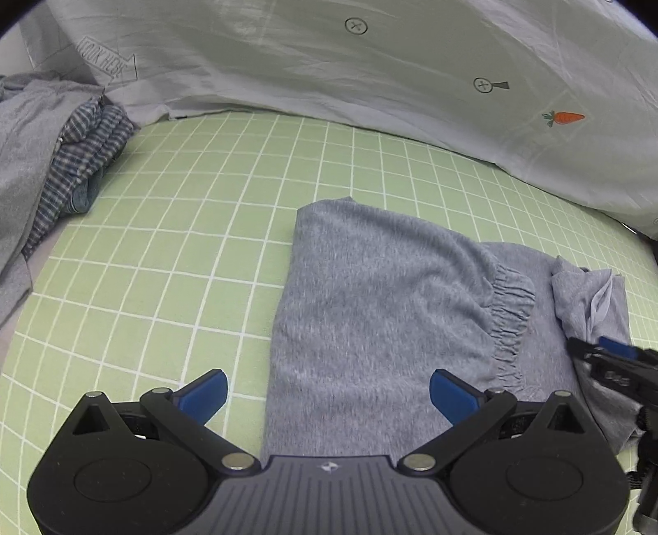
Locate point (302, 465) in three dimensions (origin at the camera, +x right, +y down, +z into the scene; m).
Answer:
(-0.006, 0.035, 0.060)

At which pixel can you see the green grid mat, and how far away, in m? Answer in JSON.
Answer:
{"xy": [185, 206], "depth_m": 0.282}

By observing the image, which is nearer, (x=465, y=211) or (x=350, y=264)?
(x=350, y=264)

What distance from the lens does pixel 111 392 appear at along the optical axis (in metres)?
0.184

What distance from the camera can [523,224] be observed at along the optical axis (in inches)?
13.67

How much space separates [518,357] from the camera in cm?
23.0

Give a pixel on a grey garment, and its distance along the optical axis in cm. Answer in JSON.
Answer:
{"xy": [370, 309], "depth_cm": 22.2}

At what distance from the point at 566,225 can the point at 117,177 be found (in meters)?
0.651

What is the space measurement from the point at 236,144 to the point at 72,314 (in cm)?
27.8

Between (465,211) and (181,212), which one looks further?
(465,211)

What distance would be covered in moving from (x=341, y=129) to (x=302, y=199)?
0.172 meters

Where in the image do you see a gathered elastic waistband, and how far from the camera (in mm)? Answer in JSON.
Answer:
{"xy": [510, 317], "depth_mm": 222}

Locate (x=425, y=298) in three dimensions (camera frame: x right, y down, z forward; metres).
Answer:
(0.073, -0.001, 0.229)

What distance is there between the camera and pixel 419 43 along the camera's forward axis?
0.279 meters

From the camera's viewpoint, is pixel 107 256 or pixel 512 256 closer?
pixel 107 256

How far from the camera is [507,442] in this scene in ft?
0.201

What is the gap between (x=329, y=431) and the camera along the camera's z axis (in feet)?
0.605

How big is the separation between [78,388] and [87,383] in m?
0.010

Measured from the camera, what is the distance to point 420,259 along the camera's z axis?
0.236 m

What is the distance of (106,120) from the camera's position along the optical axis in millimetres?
247
